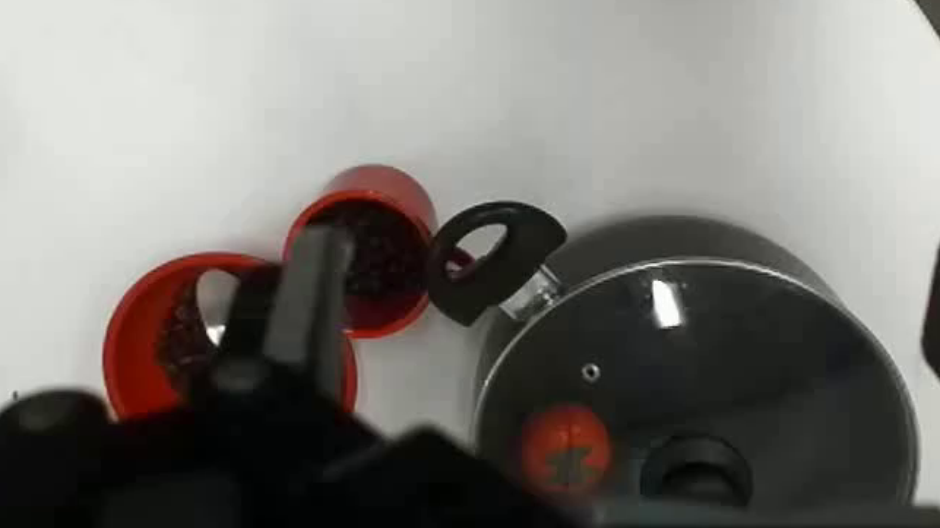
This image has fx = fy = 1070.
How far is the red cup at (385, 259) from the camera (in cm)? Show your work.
True span ≈ 9.6 cm
Edges: (326, 186), (425, 308)
Span in pixels = sqrt((425 - 326)^2 + (308 - 186)^2) = 157 px
Depth = focal length * true span / span in pixels = 1070 * 9.6 / 157 = 65.4 cm
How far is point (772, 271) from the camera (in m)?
0.582
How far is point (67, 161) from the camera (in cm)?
71.1
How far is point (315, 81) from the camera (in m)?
0.680
